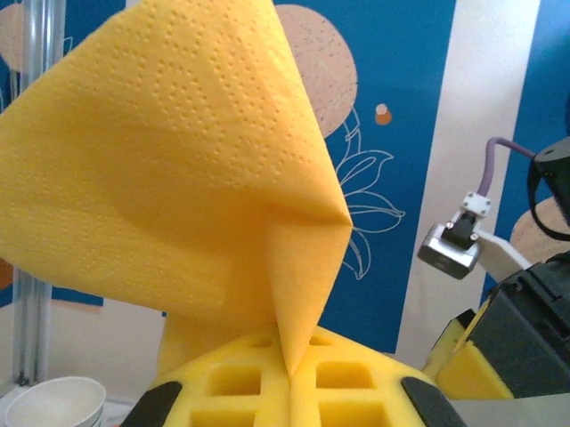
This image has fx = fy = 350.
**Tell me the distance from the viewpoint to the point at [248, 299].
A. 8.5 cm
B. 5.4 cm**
A.

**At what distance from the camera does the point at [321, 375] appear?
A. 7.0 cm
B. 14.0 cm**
A.

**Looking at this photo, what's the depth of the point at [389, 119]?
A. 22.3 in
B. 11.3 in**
A.

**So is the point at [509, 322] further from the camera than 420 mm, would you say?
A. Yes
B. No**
B.

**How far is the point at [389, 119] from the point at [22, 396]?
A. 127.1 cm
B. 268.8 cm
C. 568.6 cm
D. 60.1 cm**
D.

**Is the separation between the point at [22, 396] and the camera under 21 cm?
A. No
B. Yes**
A.

